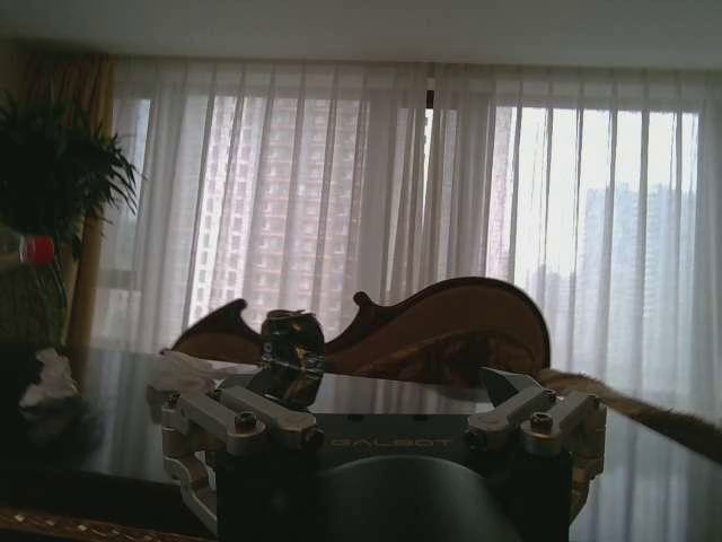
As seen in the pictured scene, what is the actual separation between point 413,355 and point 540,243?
4.078ft

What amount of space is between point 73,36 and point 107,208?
0.961 m

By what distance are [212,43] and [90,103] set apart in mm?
866

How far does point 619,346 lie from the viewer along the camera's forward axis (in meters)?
2.340

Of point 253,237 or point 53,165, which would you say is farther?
point 253,237

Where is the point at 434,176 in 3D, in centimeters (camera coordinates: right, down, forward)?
(45.6, -56.0, 254.5)

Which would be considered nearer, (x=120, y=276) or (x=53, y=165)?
(x=53, y=165)

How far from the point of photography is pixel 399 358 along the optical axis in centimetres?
165.2

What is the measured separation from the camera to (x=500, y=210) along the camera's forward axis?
8.181 ft

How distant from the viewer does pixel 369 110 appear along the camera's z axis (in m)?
2.595

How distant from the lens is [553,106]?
8.222ft

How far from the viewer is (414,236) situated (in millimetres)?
2518

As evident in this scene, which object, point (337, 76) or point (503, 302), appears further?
point (337, 76)

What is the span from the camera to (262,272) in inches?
101.24

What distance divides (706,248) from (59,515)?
9.651ft

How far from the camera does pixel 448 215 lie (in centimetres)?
251.8

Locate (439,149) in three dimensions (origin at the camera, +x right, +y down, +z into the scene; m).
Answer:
(0.485, -0.721, 2.557)

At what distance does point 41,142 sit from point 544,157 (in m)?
2.485

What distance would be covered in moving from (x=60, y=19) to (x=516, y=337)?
8.888ft

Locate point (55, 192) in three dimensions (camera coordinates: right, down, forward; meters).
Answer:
(-1.319, -0.358, 1.924)

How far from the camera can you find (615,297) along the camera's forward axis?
2.363m
